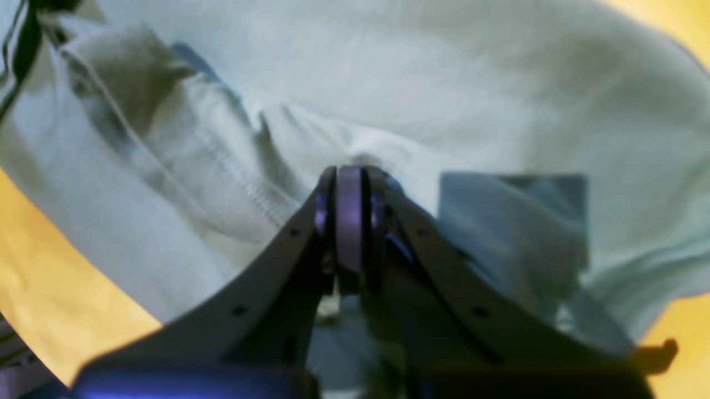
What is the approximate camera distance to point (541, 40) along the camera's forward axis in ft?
0.345

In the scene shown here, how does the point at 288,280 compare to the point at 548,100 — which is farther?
the point at 548,100

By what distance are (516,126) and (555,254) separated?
0.049m

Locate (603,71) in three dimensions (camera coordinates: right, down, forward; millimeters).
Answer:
(84, -44, 102)

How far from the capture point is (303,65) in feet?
0.434

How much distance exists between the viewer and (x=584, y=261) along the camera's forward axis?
10.9 cm

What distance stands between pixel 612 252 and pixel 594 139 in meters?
0.041

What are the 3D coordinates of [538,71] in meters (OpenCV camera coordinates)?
(0.065, -0.046, 0.108)

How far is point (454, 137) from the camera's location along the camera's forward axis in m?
0.119

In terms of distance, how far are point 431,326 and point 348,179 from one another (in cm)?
5.0

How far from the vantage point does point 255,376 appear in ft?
0.124

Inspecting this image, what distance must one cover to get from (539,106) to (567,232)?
0.153 ft

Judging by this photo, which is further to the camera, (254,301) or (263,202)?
(263,202)

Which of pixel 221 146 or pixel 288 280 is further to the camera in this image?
pixel 221 146

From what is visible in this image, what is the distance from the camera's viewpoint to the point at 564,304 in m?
0.112

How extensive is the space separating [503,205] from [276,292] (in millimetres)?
89

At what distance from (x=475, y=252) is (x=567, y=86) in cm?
6.7

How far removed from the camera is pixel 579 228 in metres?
0.109

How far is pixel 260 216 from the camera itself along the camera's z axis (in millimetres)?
131

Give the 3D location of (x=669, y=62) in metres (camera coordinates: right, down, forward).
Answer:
(0.102, -0.045, 0.096)

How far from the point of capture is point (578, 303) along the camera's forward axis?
112 mm
